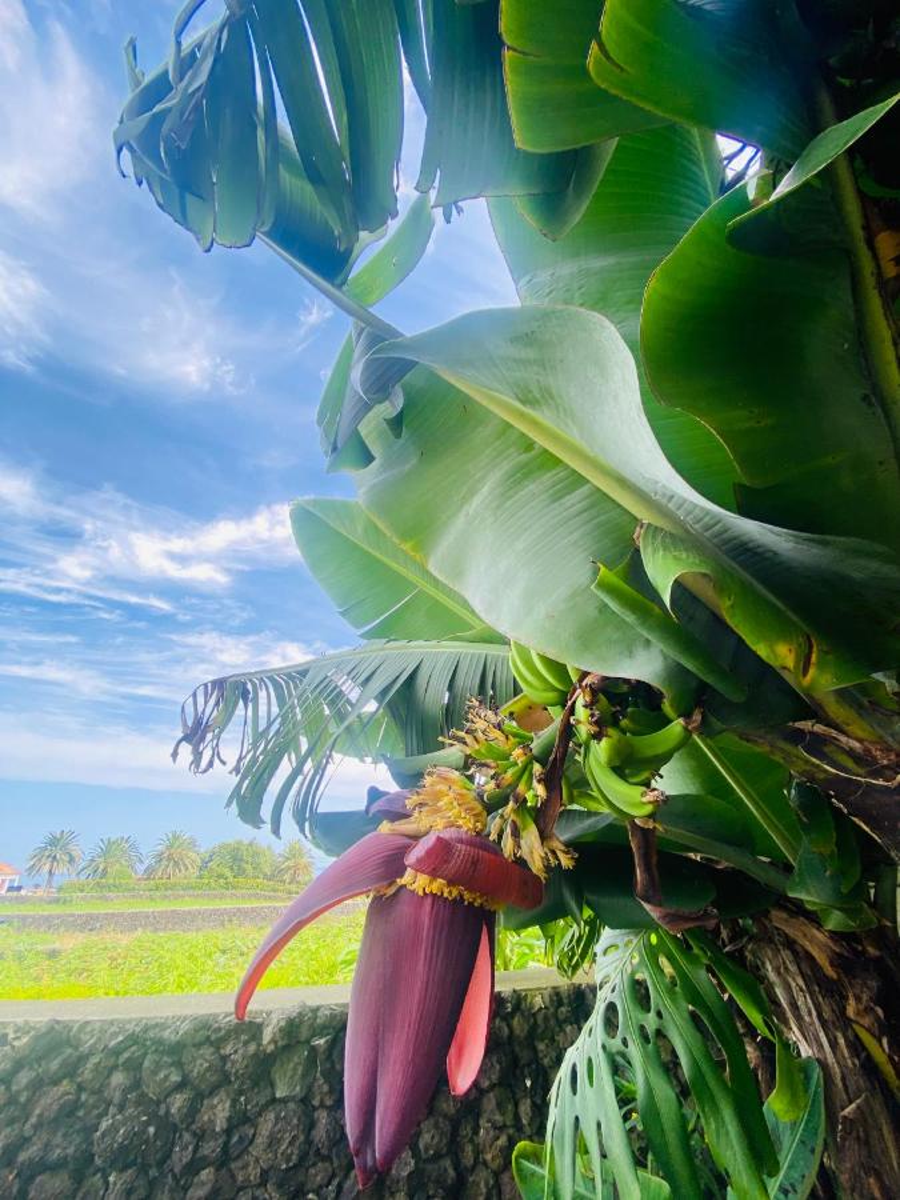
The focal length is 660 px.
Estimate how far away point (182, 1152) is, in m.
1.24
